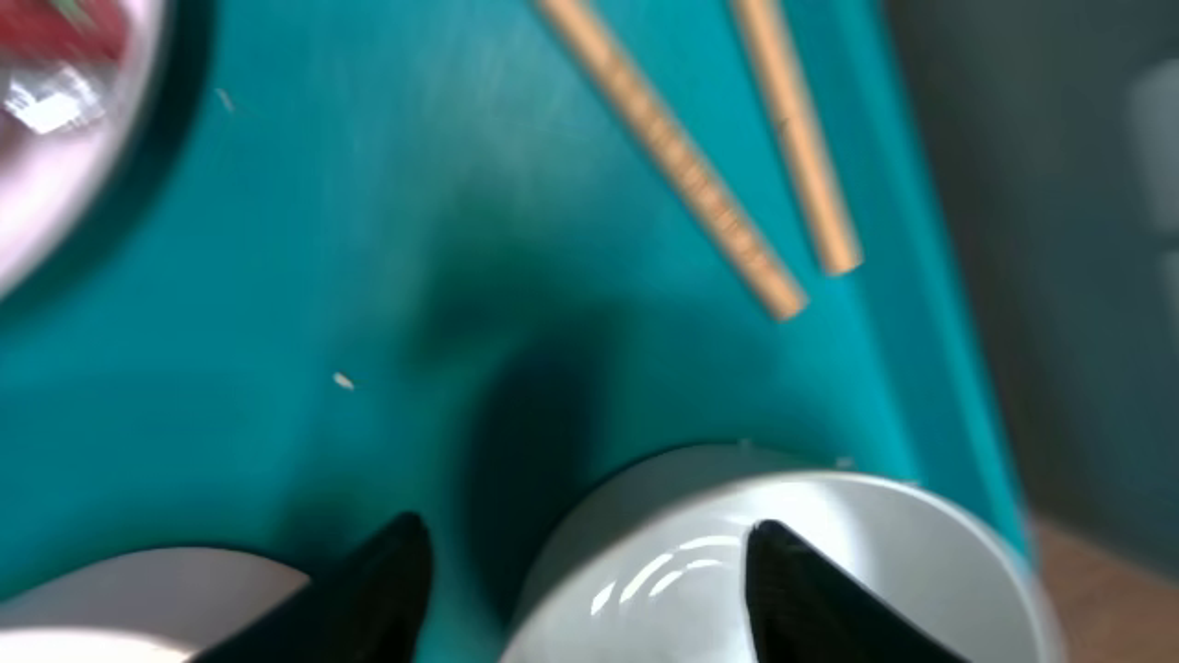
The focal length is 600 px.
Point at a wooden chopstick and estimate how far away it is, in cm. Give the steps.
Location: (800, 129)
Edge pixels: (778, 139), (820, 125)
Size in the image = √((820 - 778)² + (139 - 125)²) = 44 px
Actual size ≈ 1.0 cm
Distance from the camera = focal length × actual size / size in the image = 600 × 1.0 / 44 = 13.6 cm
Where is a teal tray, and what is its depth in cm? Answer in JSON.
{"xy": [402, 223], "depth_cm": 13.8}
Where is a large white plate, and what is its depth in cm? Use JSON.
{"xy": [59, 166], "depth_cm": 12.3}
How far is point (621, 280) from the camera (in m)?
0.146
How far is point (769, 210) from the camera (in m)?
0.147
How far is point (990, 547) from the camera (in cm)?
12.6
